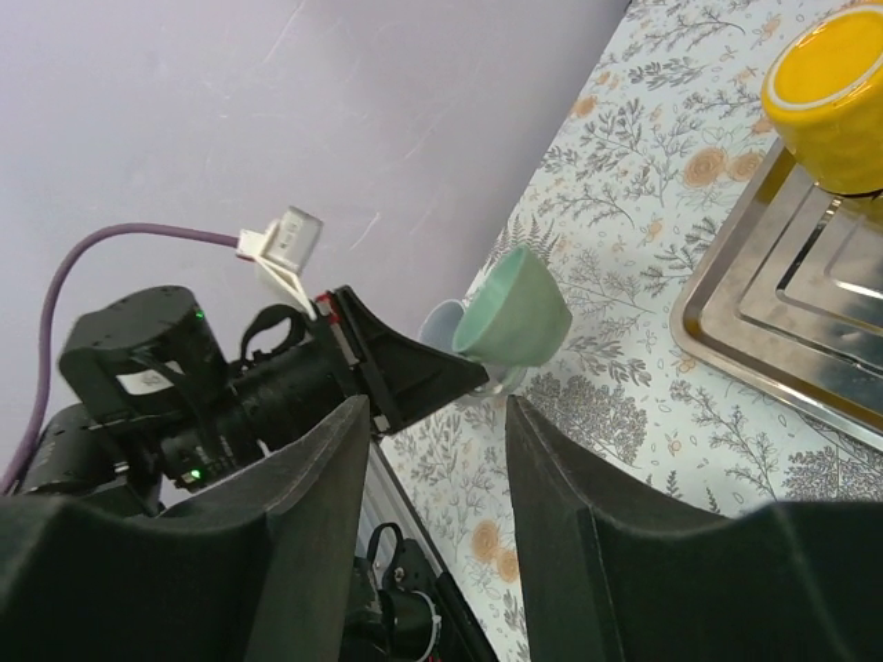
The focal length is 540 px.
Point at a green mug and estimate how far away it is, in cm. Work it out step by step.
Pixel: (516, 320)
Edges: (491, 363), (548, 272)
Size in the image = √((548 - 491)² + (363 - 272)²) = 107 px
Real size ≈ 7.5 cm
Distance from the camera = focal length · real size / size in the image = 540 · 7.5 / 107 = 37.9 cm
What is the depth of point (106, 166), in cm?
55.2
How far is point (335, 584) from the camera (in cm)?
10.3
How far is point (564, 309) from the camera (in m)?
0.389
